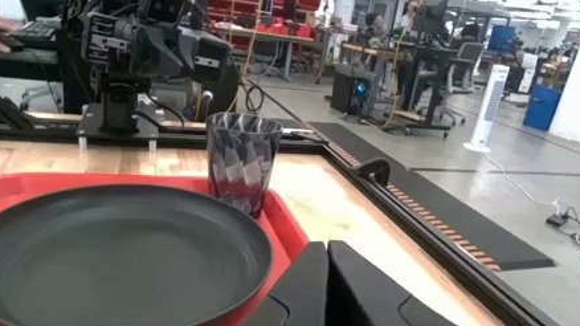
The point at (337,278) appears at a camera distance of 3.3 inches.
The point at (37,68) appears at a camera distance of 40.1 inches.
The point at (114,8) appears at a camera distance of 22.6 inches.
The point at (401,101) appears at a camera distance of 197.7 inches.
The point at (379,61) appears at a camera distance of 199.1 inches.
